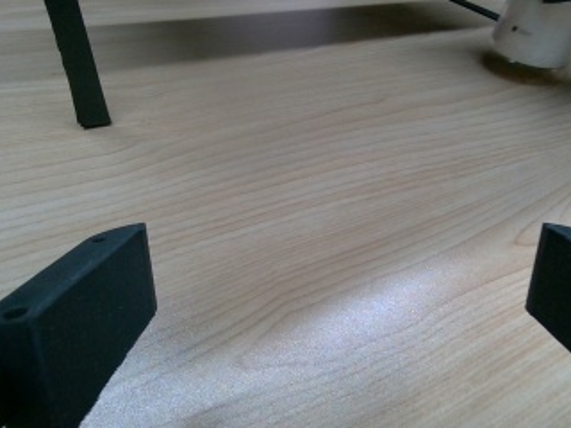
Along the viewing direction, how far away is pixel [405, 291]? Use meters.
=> 0.147 meters
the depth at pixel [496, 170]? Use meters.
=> 0.212 meters
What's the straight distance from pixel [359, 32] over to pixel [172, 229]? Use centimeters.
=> 28.8 centimeters
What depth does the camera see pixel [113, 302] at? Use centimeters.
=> 7.7 centimeters
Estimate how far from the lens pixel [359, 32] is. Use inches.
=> 14.1 inches
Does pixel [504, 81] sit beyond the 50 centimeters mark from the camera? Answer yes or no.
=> no
